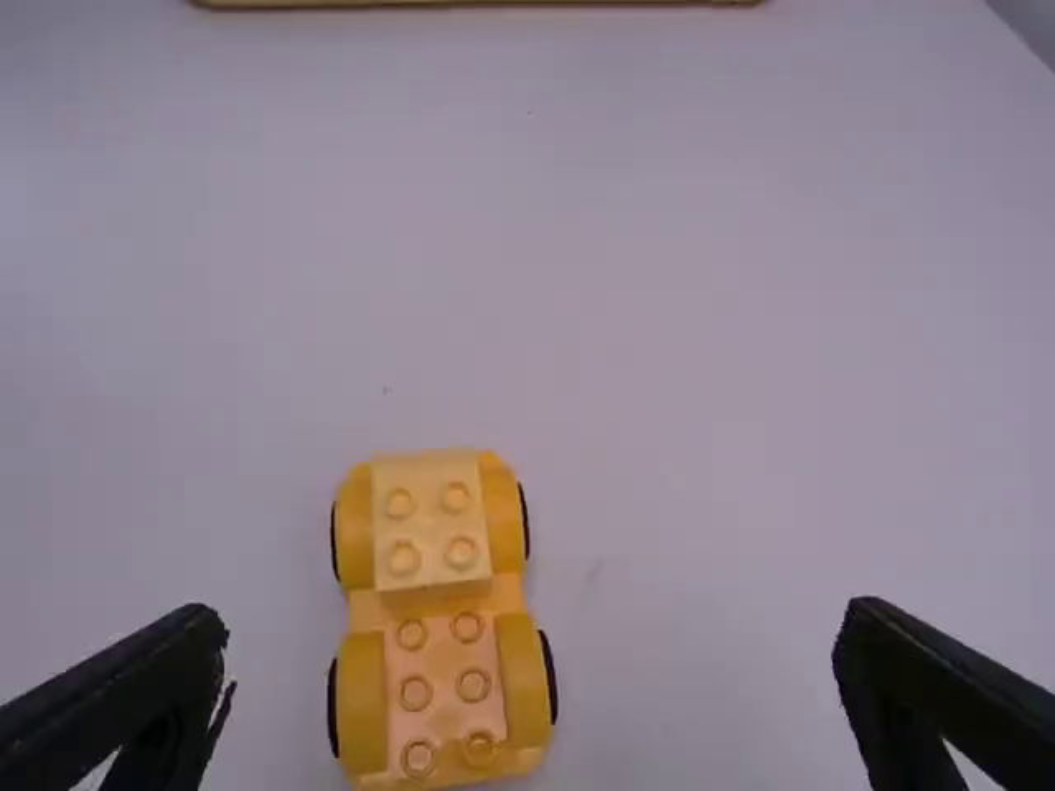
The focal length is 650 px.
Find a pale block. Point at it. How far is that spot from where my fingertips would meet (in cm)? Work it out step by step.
Where the fingertips would meet: pixel (534, 640), depth: about 9.5 cm
Pale block: pixel (431, 521), depth: about 18.3 cm
Forward = object depth - fingertip depth = 18.3 - 9.5 = 8.8 cm
Right of the fingertips: about -2.9 cm
Down from the fingertips: about -0.1 cm
Straight-line distance = sqrt(forward^2 + right^2 + down^2) = sqrt(8.8^2 + (-2.9)^2 + (-0.1)^2) = 9.3 cm
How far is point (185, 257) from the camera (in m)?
0.268
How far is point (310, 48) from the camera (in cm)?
34.7
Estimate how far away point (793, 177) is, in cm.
33.1
